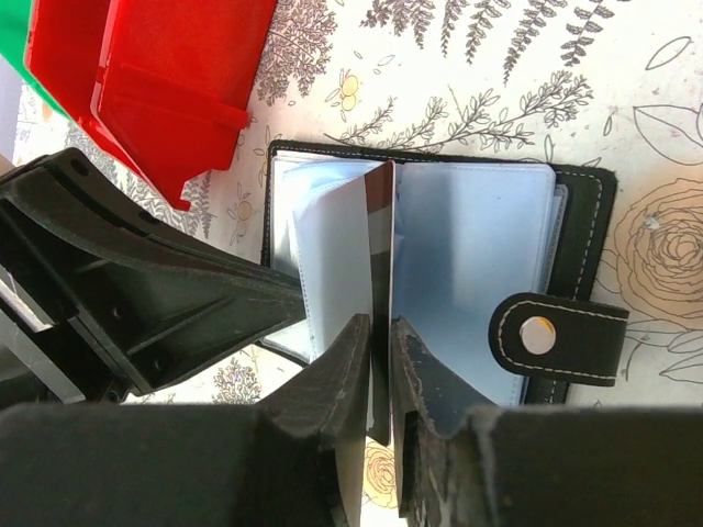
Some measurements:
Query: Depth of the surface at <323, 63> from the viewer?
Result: I'd say 9.1 in.
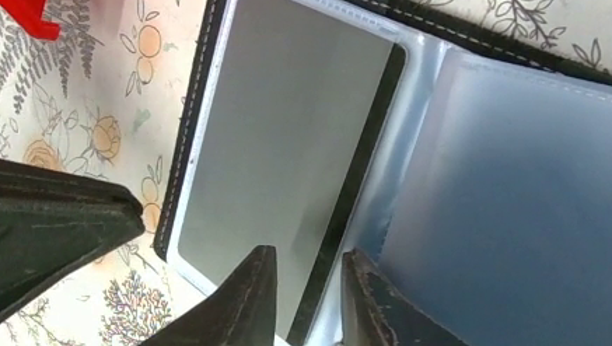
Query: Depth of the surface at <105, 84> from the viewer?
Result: I'd say 8.9 in.
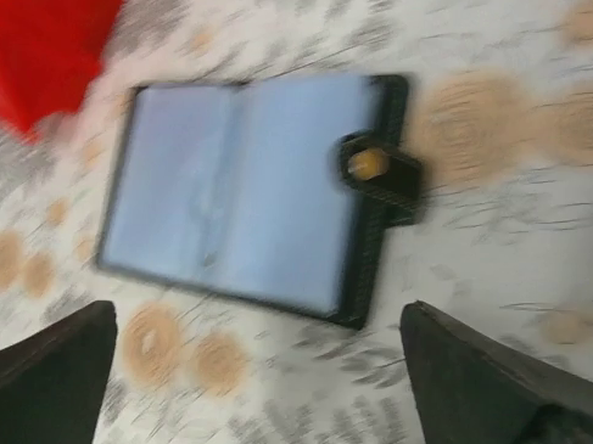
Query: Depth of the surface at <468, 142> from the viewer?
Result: I'd say 7.9 in.
